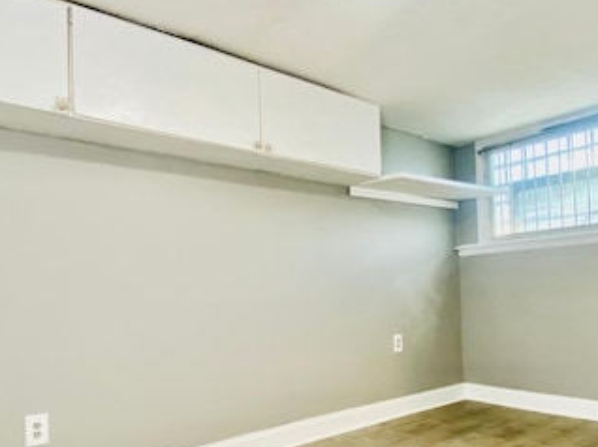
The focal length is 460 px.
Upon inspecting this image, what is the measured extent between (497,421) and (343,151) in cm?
210

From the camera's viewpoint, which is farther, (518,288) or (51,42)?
(518,288)

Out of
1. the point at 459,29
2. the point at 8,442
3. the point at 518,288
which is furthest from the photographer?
the point at 518,288

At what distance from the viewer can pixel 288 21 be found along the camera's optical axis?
2.15 metres

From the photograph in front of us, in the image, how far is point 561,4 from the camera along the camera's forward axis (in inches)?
82.9

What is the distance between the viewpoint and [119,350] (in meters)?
2.11

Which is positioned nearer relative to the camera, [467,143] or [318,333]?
[318,333]

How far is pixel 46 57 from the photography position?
6.04 ft

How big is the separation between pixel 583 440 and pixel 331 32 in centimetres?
264

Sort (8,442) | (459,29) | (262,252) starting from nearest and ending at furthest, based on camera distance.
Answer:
(8,442) → (459,29) → (262,252)

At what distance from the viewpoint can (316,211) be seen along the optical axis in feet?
9.84

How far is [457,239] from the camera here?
391cm

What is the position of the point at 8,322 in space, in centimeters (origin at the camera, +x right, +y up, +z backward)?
(-120, -42, -186)

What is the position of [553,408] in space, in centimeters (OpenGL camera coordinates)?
(183, -135, -317)

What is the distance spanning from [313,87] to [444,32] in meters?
0.72

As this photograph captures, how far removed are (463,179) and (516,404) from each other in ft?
6.09

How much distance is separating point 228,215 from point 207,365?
0.83 meters

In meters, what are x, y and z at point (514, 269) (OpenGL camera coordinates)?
(1.66, -0.39, -3.57)

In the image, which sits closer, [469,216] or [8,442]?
[8,442]

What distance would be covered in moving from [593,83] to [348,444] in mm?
2577

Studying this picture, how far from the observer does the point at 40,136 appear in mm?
2076

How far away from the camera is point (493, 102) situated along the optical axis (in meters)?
3.12

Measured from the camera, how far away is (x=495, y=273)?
3.67 metres
